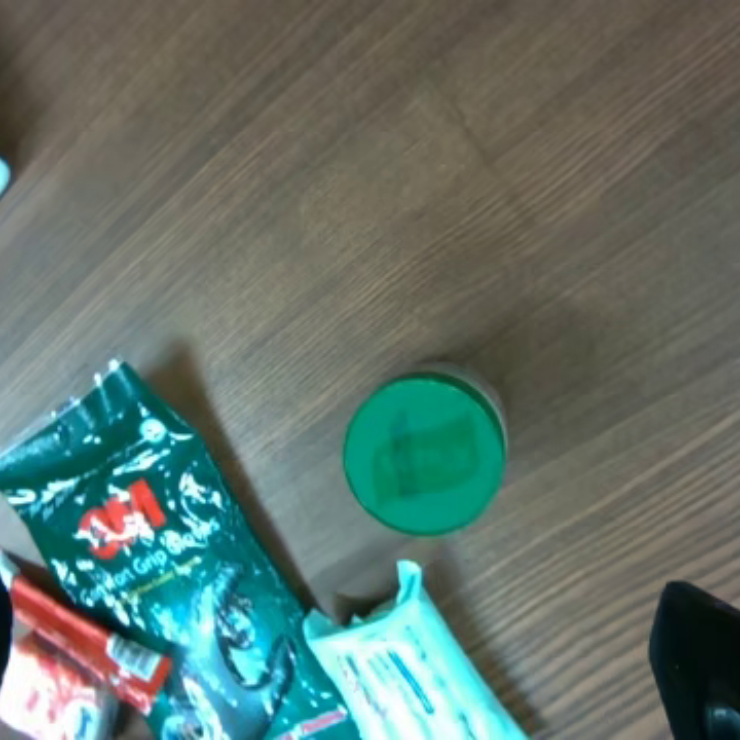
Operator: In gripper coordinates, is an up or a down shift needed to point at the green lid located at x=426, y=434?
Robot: down
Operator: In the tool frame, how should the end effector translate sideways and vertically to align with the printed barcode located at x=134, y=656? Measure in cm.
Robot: left by 11.5 / down by 24.1
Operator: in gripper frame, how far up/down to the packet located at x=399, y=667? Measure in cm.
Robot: down by 20.3
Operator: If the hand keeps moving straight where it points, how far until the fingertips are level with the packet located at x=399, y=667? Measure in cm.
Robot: 16.9
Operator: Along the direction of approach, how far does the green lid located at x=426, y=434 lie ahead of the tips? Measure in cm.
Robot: 16.3
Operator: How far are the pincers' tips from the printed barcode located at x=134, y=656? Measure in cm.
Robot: 33.9
